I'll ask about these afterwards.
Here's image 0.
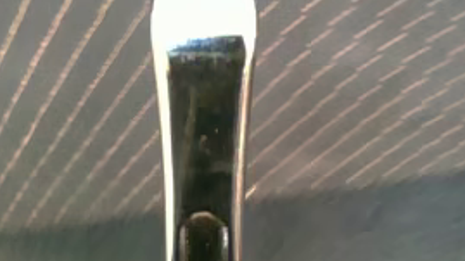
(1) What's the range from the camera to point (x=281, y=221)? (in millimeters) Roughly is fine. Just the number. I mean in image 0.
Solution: 425
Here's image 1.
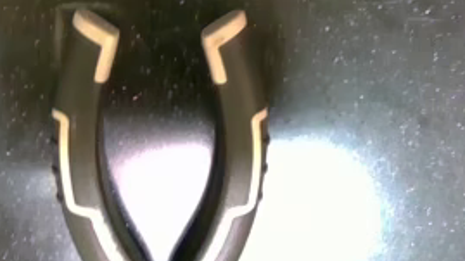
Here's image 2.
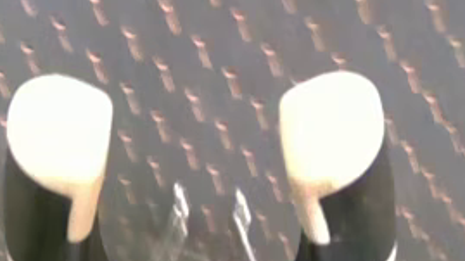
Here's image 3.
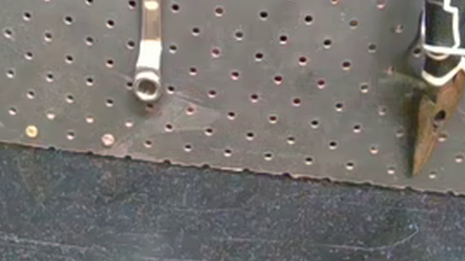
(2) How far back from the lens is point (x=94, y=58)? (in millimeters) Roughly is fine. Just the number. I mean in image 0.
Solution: 313
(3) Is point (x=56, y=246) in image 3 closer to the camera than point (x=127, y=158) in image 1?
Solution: nope
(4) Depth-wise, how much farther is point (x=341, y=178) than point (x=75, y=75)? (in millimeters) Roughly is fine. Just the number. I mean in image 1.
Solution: 35
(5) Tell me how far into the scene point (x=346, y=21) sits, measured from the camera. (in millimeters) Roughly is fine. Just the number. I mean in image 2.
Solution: 197
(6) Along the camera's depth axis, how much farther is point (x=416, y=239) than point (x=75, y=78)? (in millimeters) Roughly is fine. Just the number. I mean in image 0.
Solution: 77
